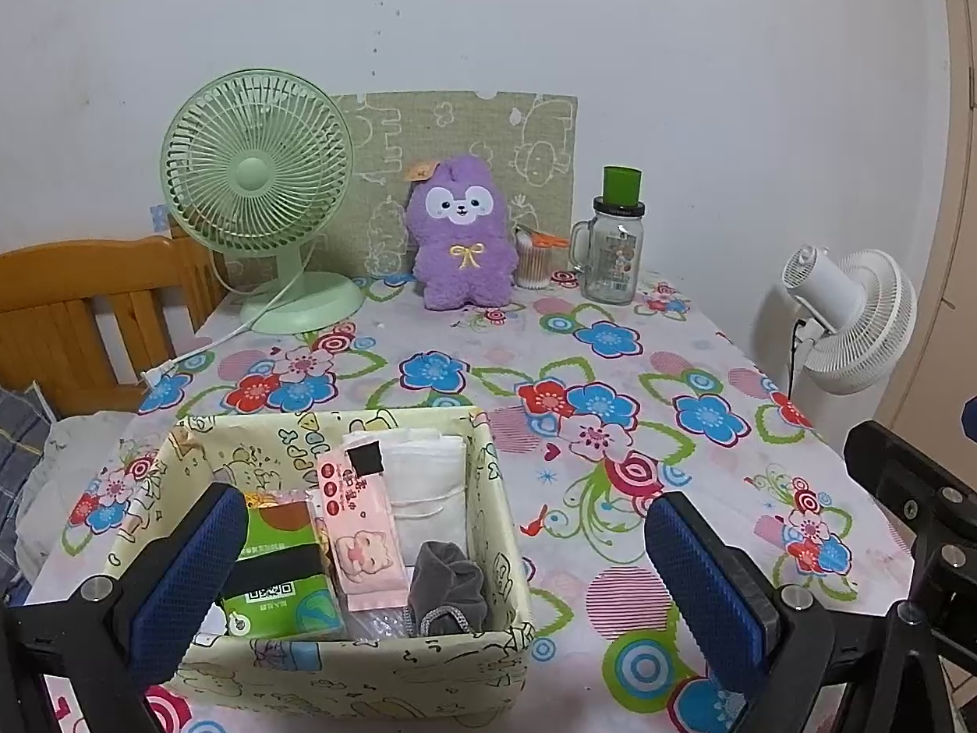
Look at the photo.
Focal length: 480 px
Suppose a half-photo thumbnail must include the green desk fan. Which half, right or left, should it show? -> Left.
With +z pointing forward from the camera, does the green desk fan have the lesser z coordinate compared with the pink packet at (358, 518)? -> No.
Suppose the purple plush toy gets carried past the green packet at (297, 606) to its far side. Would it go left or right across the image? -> Left.
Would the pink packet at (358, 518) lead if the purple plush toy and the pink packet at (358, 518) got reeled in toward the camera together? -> Yes.
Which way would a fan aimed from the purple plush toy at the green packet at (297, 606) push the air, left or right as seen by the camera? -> Left.
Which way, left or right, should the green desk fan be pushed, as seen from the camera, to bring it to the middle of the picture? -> Right.
